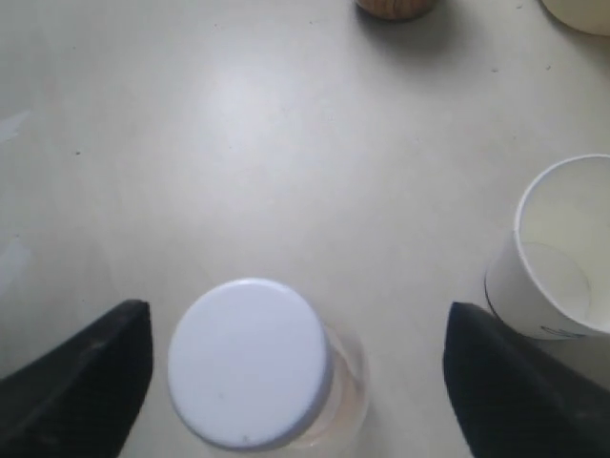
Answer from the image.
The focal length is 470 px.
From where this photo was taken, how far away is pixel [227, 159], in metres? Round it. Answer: 0.31 m
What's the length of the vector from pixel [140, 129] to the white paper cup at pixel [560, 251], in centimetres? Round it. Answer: 28 cm
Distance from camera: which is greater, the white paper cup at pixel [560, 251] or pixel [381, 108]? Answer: pixel [381, 108]
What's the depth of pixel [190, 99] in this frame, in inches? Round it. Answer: 13 in
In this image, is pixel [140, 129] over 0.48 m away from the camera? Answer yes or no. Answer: no
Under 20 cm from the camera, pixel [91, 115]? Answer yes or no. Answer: no
